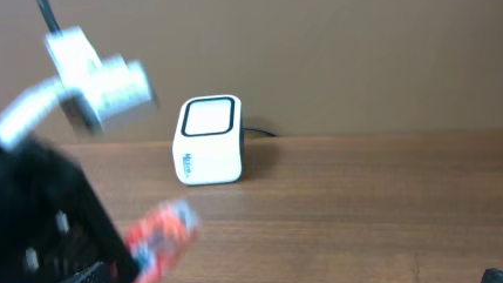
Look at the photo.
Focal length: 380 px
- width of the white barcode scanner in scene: 9.3 cm
